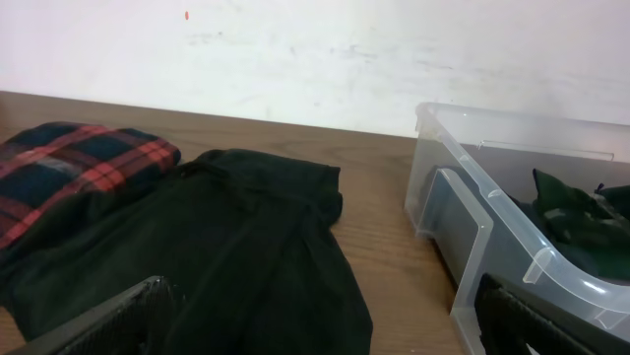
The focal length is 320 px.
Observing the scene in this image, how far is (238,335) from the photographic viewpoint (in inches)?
7.99

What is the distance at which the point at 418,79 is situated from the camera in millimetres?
554

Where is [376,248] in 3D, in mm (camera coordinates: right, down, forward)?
(66, 76, 350)

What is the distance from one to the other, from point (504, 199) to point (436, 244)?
0.153m

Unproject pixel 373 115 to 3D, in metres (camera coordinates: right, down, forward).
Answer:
(0.105, -0.115, 0.591)

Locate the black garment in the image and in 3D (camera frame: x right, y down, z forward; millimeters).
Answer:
[246,237], at (-58, 48, 264)

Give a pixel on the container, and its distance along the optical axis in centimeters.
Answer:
(492, 197), 22.2 centimeters

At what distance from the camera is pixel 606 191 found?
0.400 m

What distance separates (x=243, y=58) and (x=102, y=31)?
23.5 cm

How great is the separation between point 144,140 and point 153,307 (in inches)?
13.89

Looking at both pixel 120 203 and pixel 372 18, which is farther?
pixel 372 18

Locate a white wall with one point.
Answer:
(315, 49)

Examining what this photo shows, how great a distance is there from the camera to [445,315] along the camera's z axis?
0.941 ft

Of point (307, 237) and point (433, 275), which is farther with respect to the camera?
point (433, 275)

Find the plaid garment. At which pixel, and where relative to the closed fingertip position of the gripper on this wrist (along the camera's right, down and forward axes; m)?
[80,162], offset (-0.233, -0.050, 0.218)

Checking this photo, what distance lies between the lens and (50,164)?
0.299 meters

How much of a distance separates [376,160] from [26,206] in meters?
0.429

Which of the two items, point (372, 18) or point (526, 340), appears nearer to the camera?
point (526, 340)

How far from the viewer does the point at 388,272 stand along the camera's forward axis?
1.056 ft

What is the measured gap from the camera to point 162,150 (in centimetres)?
38.0

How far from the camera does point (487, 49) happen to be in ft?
1.727
